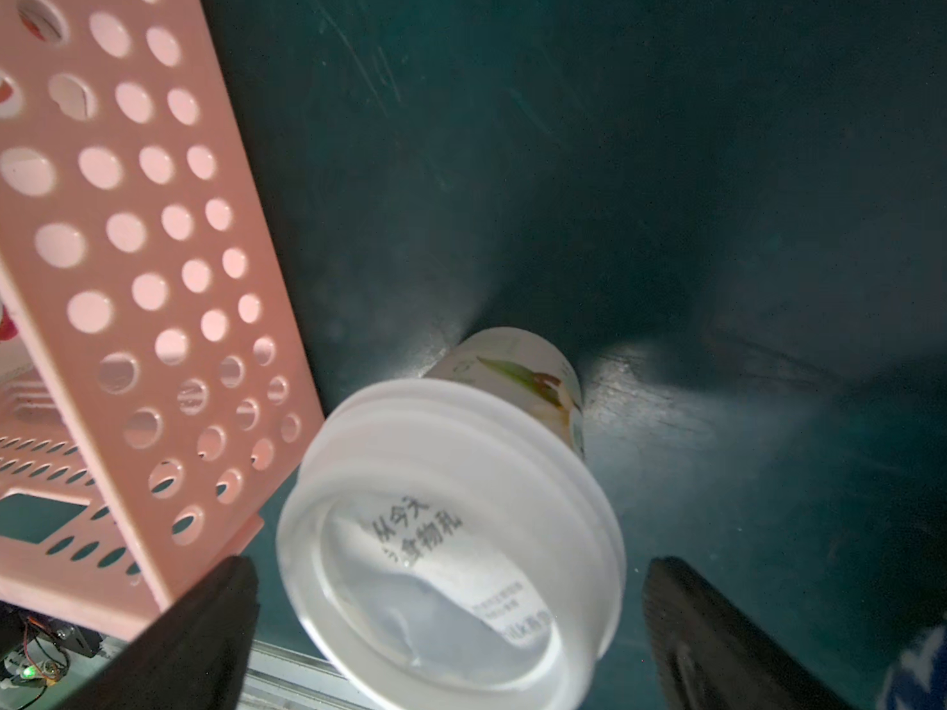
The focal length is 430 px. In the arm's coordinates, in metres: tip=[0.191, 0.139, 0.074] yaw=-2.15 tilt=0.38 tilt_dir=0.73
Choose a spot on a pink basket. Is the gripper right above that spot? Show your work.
Pink basket: pixel (55, 72)
Going straight down, the gripper lands at: (441, 586)
Gap right in the image ≈ -0.088 m
Gap up in the image ≈ 0.098 m
Image right, in the arm's axes = (cos(yaw), sin(yaw)) = (cos(-2.15), sin(-2.15)) = (-0.547, -0.837)
Image up, in the arm's axes = (-sin(yaw), cos(yaw)) = (0.837, -0.547)
Move = gap right × image right + gap up × image up = -0.088 × (-0.547, -0.837) + 0.098 × (0.837, -0.547) = (0.130, 0.020) m
New position = tip + move = (0.191, 0.139) + (0.130, 0.020) = (0.321, 0.159) m
Distance to move = √(0.130² + 0.020²) = 0.132 m
Lined up (within 0.02 m)? 0.132 ≥ 0.02, so no
